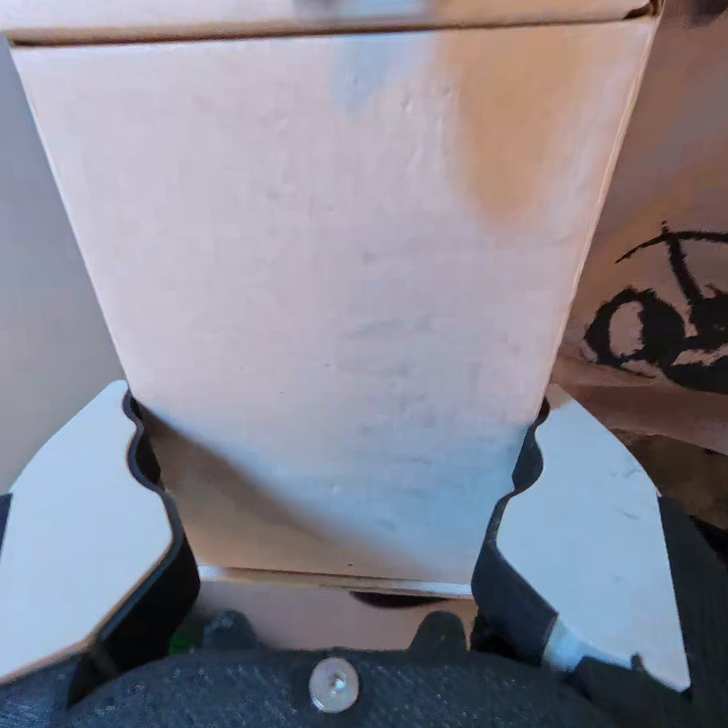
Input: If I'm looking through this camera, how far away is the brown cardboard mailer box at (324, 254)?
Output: approx. 8.6 centimeters
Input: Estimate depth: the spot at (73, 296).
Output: approx. 18.4 centimeters
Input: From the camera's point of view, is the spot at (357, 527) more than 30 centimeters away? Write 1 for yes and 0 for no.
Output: 0
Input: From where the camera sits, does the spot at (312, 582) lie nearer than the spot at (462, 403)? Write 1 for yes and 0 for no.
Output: 0
